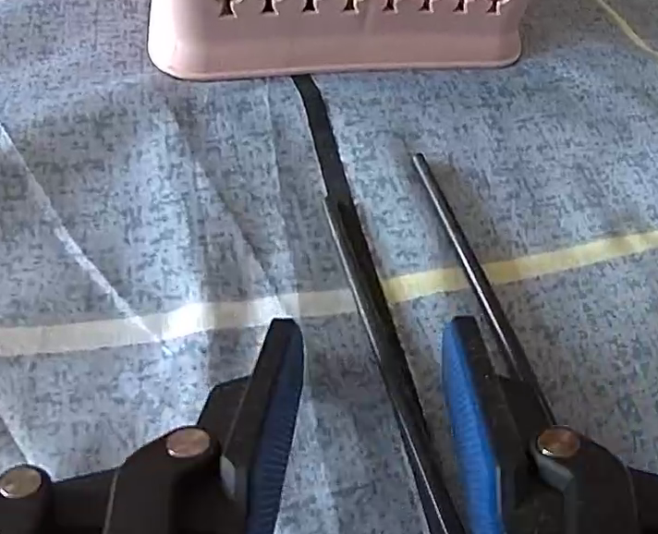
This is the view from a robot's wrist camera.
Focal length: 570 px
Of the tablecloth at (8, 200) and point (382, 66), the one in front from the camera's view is the tablecloth at (8, 200).
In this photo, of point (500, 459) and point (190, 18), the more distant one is point (190, 18).
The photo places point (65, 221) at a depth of 146 millimetres.
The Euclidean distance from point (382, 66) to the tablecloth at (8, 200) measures 134 millimetres.
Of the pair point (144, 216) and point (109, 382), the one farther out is point (144, 216).
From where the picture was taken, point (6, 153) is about 152 millimetres away.
